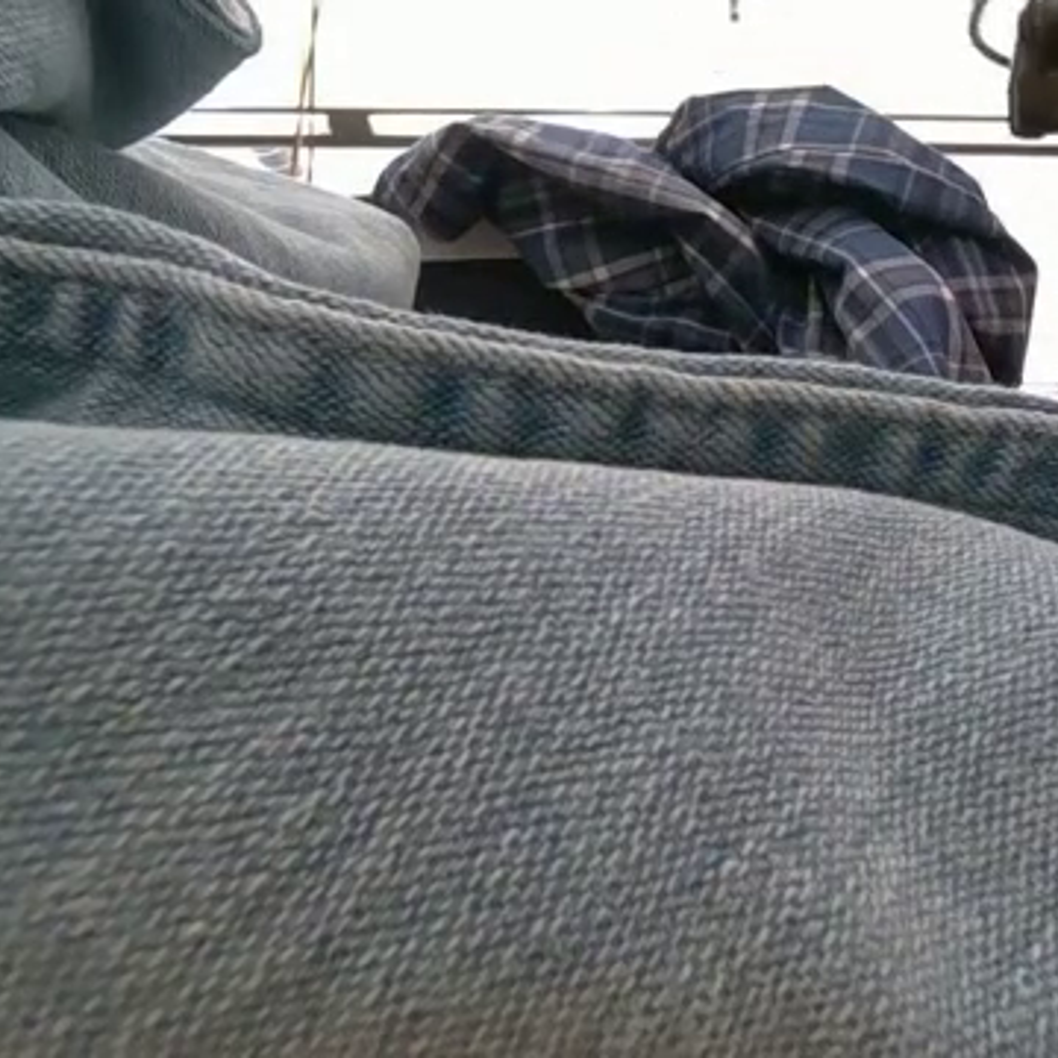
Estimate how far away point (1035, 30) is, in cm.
37.0
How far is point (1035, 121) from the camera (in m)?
0.410
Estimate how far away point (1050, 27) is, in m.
0.360
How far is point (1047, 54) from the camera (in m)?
0.374
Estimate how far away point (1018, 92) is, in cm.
39.2
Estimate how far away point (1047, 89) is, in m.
0.387
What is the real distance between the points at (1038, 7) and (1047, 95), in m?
0.036
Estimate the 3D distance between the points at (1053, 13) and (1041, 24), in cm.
0.8
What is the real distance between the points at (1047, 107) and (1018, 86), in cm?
1.9
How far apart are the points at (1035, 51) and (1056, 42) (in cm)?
0.9
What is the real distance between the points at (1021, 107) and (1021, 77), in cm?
2.6
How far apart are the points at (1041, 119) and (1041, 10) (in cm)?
5.6
